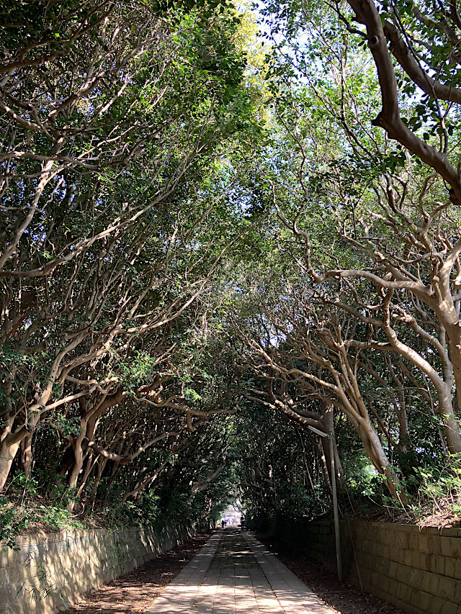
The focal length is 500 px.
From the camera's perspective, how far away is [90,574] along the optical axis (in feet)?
32.7

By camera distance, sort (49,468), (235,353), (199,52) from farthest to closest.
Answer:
(235,353), (49,468), (199,52)

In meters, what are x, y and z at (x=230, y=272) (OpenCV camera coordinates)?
(-0.01, -0.90, 13.05)

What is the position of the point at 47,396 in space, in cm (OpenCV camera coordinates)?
(-274, 135, 750)

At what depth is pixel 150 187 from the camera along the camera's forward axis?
8125mm

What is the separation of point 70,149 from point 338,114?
4.79 metres

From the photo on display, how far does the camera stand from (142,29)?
6.15 meters

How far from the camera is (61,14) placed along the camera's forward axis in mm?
5645

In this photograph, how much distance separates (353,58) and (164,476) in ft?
56.1

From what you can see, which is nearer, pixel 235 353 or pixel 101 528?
pixel 101 528

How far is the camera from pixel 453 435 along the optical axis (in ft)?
28.7

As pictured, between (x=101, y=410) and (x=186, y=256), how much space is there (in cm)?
381

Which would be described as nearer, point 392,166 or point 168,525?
point 392,166

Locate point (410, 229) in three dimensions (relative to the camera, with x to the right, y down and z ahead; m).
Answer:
(2.83, -1.22, 7.84)

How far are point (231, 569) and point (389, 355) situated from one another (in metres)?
7.67

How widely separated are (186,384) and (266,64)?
8752mm

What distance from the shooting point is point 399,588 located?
820 cm

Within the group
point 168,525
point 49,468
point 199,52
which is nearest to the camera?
point 199,52

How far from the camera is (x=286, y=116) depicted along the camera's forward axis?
9.22m

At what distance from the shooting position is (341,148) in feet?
32.2

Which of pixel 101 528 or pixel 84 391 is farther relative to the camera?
pixel 101 528

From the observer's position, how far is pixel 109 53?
6.88m

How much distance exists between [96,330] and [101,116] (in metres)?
3.40
